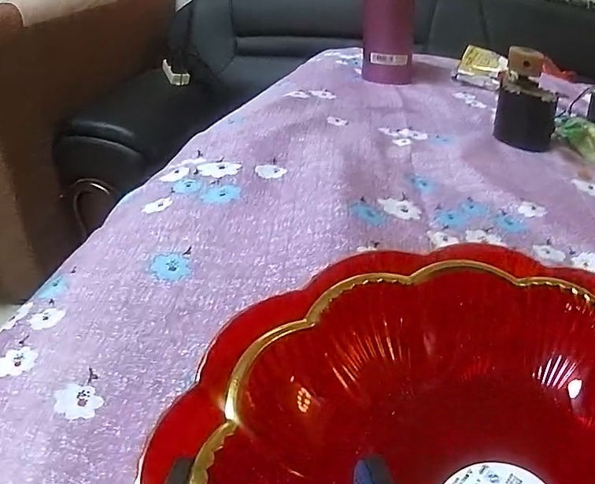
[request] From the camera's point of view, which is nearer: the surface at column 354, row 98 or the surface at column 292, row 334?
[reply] The surface at column 292, row 334
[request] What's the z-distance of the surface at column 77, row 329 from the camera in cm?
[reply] ~20.9 centimetres
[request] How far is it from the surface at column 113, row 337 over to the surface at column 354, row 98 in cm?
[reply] ~38.9 centimetres
